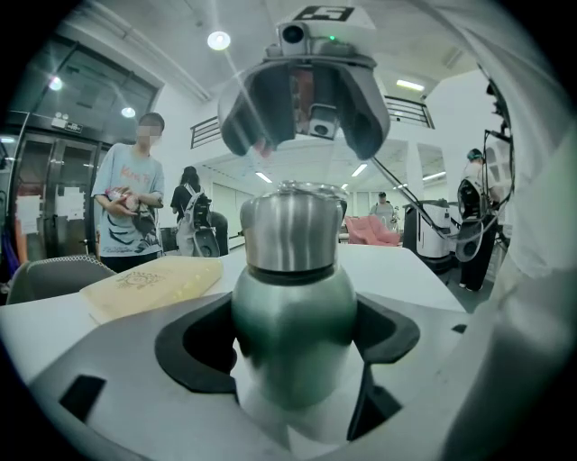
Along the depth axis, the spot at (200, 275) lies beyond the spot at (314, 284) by 13 cm.
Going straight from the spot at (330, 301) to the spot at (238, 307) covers 5 cm.
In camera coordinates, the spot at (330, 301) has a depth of 6 cm.
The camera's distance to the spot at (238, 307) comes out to 7 cm.
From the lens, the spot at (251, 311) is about 6 cm away.
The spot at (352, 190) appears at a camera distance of 390 cm.
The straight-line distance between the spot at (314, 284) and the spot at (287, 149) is 310 cm.
